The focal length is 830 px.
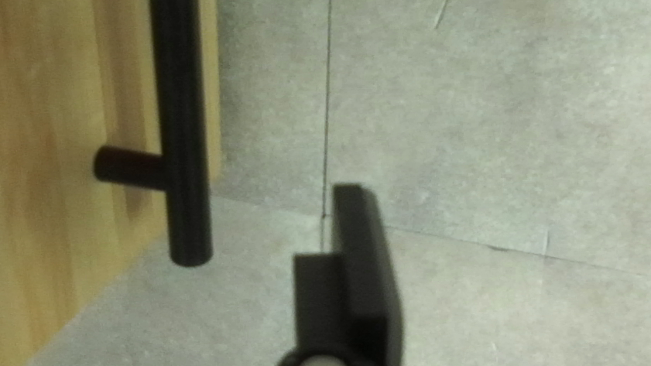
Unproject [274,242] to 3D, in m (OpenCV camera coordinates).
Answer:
(-0.020, 0.024, 0.327)

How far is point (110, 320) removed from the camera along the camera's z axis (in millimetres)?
377

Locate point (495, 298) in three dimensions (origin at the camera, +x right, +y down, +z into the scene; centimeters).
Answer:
(6.2, 4.2, 30.6)

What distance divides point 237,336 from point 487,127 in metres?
0.146

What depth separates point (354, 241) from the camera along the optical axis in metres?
0.129

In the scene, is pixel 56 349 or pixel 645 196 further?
pixel 56 349

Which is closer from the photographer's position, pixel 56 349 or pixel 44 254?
pixel 44 254

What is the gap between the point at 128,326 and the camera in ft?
1.228

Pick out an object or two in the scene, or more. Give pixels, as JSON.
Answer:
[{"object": "drawer handle", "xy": [176, 10]}]

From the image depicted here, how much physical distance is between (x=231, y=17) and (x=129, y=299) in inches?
5.62

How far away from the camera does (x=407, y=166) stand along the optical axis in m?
0.295

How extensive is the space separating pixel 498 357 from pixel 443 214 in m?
0.063

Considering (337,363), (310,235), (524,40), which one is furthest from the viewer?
(310,235)

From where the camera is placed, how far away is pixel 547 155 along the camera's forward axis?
0.906 feet

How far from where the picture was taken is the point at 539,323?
304 mm

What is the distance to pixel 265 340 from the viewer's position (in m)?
0.351

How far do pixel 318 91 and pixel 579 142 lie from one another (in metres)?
0.089

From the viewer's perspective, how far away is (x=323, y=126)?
29.9 cm
